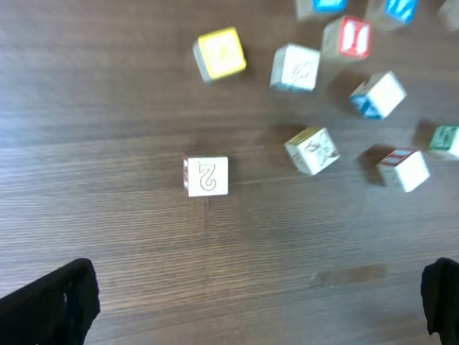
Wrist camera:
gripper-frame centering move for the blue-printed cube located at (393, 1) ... right by 4.4 inches and up by 2.4 inches
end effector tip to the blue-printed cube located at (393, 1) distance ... 11.3 inches
